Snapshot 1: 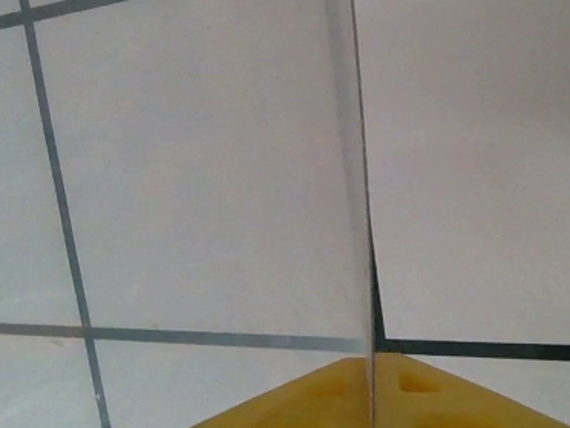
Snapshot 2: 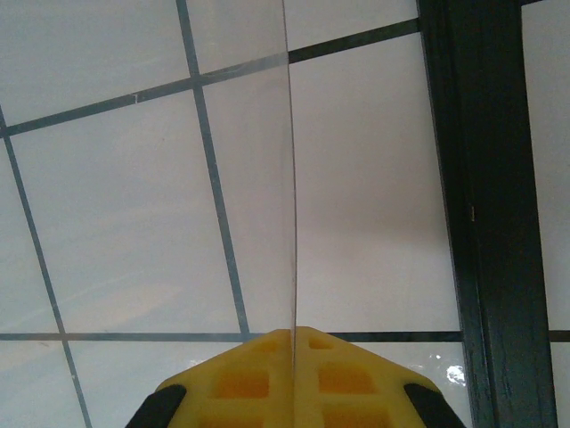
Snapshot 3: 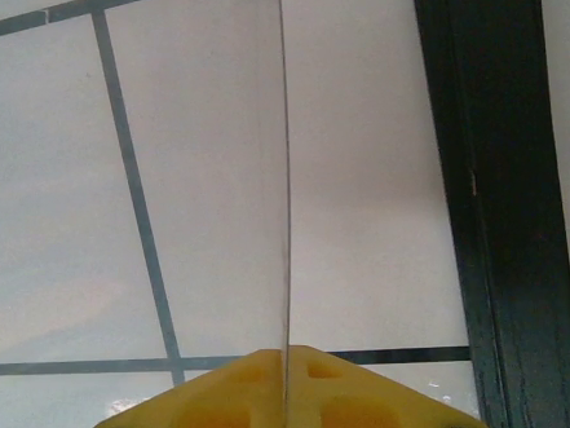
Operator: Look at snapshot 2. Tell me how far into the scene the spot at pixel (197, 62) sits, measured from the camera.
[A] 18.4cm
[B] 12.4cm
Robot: B
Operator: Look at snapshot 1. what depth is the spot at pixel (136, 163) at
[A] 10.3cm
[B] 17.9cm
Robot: B
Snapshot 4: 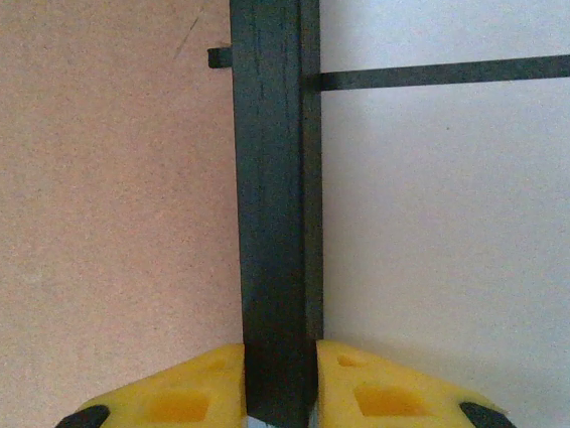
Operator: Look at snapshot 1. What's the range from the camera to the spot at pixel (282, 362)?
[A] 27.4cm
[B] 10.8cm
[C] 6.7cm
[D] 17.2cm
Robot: D
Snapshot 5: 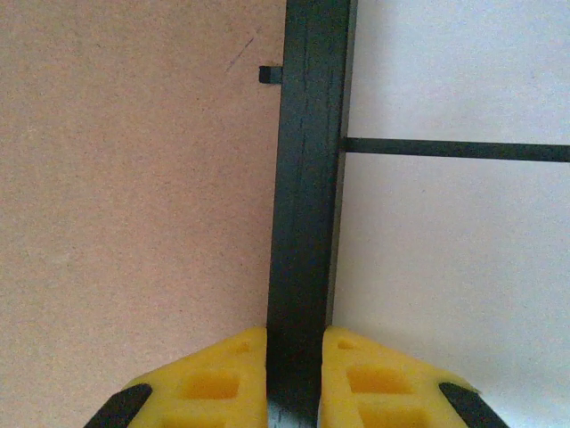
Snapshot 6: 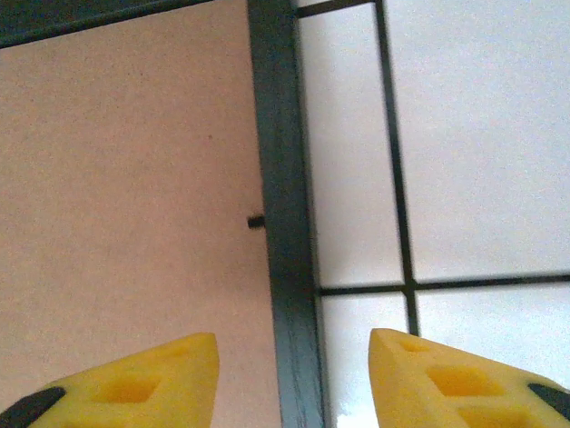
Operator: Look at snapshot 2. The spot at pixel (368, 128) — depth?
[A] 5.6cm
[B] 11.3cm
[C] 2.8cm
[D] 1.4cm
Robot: B
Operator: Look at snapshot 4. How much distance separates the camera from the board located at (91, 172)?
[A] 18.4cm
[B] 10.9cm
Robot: B
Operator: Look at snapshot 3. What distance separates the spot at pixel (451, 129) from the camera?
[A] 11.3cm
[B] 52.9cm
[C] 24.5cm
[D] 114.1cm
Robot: A
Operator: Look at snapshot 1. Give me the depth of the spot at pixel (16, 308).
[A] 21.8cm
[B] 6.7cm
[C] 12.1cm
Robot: A
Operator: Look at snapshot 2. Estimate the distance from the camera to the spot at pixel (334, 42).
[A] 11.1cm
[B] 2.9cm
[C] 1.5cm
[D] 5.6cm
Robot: A
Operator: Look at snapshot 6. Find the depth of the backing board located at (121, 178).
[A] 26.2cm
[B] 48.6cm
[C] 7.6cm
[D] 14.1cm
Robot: D
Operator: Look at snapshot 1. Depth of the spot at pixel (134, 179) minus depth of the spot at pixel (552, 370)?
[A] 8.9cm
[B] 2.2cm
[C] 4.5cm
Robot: C
